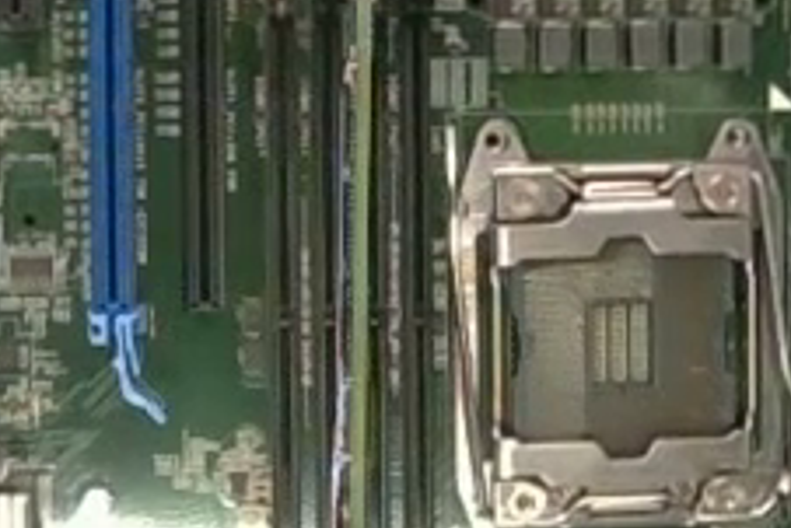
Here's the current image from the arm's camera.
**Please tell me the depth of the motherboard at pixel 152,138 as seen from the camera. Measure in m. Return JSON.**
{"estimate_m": 0.320}

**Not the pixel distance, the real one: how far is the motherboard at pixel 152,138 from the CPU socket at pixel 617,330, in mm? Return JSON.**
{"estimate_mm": 117}

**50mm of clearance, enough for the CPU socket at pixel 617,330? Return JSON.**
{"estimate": false}

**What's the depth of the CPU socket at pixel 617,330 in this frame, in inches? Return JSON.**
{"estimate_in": 12.6}

